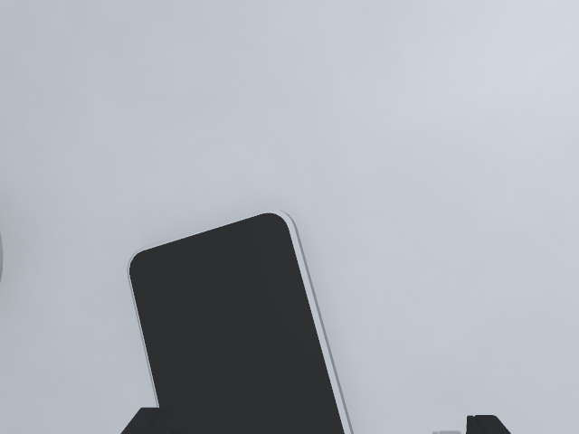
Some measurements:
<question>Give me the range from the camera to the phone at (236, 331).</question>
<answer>20.2 centimetres.</answer>
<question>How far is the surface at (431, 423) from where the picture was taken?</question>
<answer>19.0 centimetres.</answer>
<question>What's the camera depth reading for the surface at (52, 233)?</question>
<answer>23.4 centimetres.</answer>
